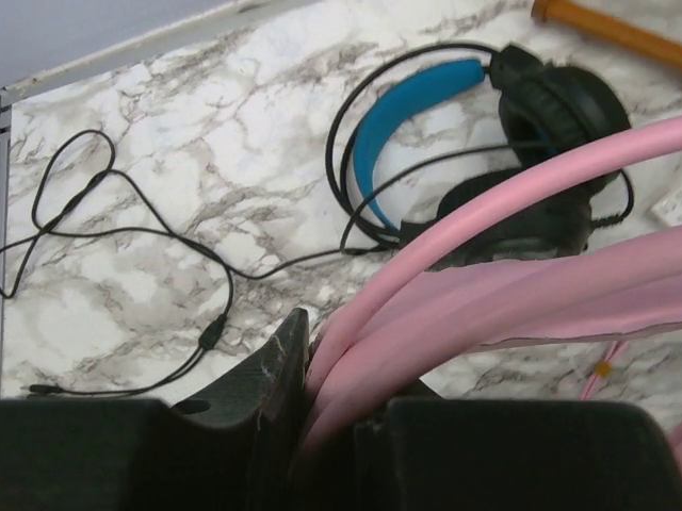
the point at x=371, y=165 depth (from camera) ... 40 cm
the point at x=175, y=347 camera distance ... 43 cm
the point at x=12, y=345 z distance from camera ... 48 cm
the point at x=350, y=226 vs the point at x=298, y=476 farther ... the point at x=350, y=226
